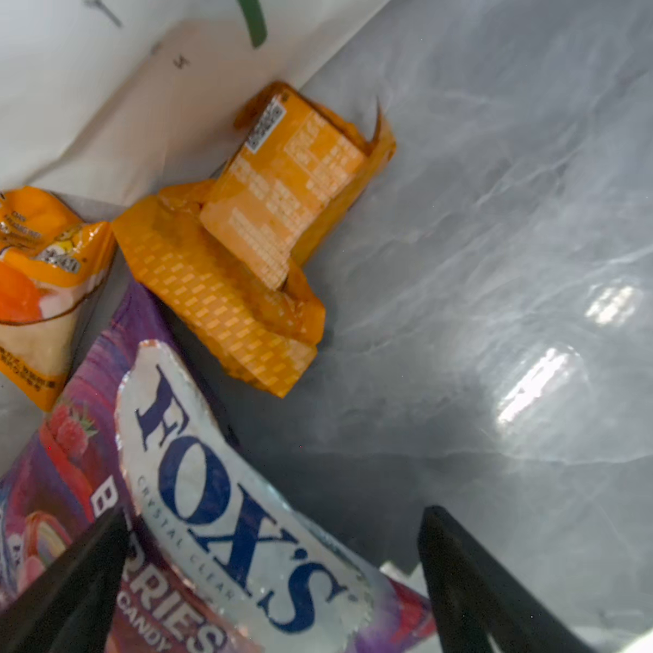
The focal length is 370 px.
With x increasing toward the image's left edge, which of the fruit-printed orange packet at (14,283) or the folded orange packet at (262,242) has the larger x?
The fruit-printed orange packet.

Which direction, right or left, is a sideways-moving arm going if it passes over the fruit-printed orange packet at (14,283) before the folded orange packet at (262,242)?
Right.

